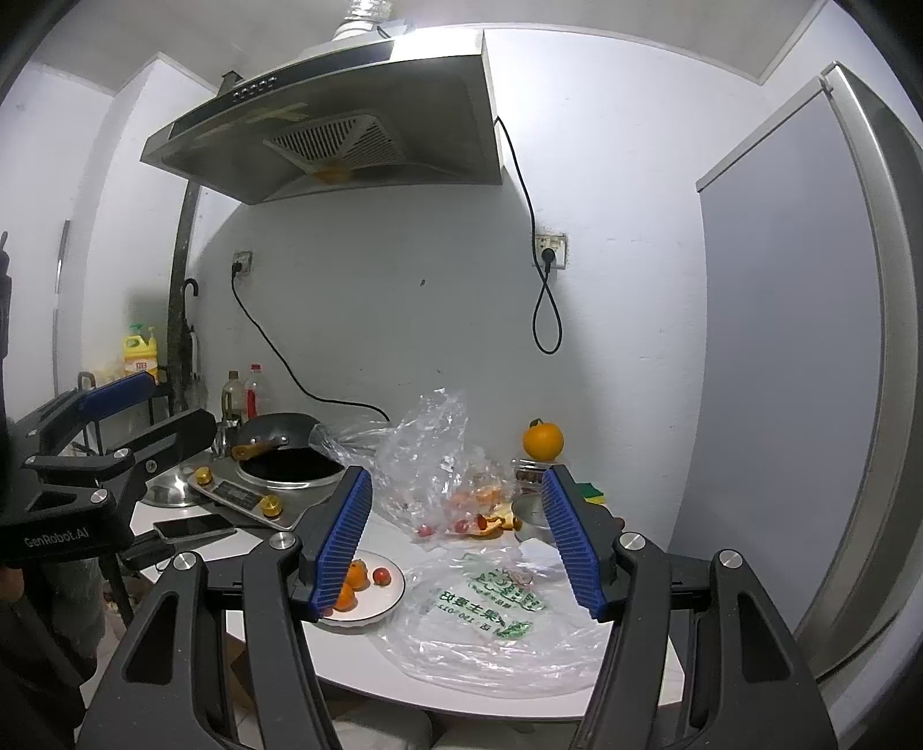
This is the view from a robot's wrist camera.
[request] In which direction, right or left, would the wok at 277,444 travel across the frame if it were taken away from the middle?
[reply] left
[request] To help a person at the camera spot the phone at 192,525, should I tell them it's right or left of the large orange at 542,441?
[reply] left
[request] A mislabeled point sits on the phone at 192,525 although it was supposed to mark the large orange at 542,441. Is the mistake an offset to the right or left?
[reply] left
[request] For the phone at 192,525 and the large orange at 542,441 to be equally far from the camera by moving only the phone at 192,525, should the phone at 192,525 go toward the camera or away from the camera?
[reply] away from the camera
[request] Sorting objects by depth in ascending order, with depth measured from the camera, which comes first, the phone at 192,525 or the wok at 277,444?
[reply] the phone
